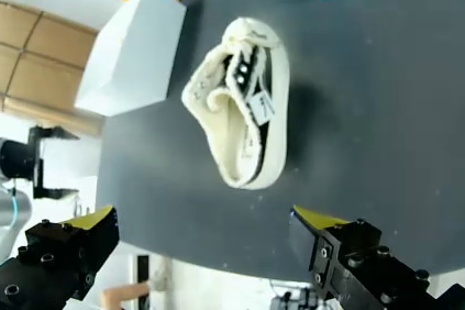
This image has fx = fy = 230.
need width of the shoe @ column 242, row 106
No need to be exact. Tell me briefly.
134 millimeters wide.

